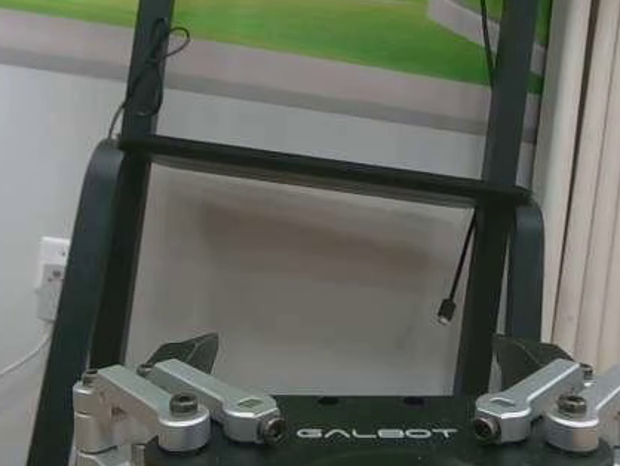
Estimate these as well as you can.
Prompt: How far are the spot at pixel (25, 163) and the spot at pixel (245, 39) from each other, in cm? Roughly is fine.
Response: ~39 cm

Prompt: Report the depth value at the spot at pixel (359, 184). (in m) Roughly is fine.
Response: ~0.69 m

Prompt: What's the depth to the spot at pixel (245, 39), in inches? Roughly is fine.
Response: ~36 in

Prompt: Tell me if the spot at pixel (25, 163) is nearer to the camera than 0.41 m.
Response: nope

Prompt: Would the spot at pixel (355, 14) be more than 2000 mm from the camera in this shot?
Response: nope

